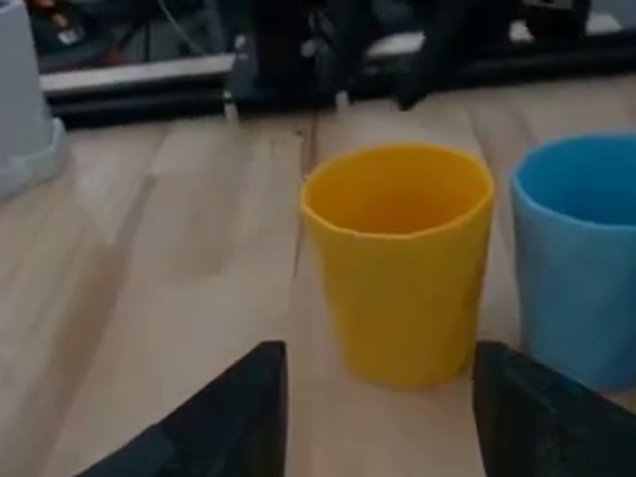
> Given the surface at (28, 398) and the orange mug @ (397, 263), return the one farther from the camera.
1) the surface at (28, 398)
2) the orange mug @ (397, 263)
1) the surface at (28, 398)
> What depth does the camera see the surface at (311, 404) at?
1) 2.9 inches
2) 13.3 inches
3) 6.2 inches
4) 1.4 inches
2) 13.3 inches
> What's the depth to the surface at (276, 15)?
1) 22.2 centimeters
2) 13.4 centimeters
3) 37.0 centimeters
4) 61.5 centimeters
4) 61.5 centimeters
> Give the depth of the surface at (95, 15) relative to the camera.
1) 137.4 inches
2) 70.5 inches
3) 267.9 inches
1) 137.4 inches
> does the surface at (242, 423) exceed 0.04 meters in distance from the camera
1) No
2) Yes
2) Yes
